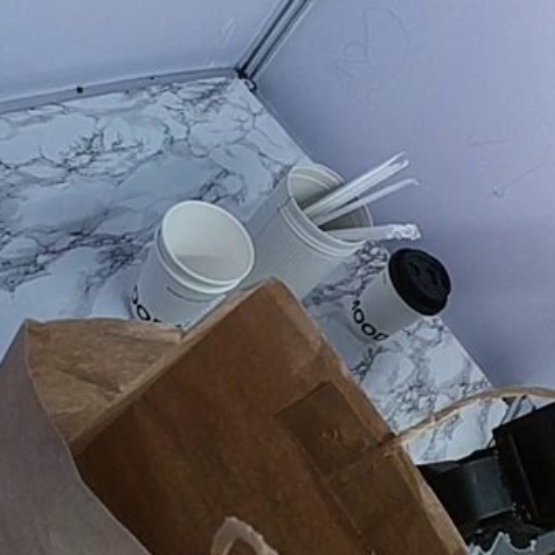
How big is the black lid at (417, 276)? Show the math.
Physical size ≈ 8.6 cm
Opposite edges: (394, 253), (445, 304)
Apparent size = √((445 - 394)² + (304 - 253)²) = 72 px
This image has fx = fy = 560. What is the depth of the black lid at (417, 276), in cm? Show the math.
Depth = focal length · physical size / apparent size = 560 · 8.6 / 72 = 66.9 cm
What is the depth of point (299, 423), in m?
0.246
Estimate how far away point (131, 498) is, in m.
0.266
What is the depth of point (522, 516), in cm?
33.7
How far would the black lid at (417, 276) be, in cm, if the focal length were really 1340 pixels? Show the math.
Depth = focal length · physical size / apparent size = 1340 · 8.6 / 72 = 160.1 cm
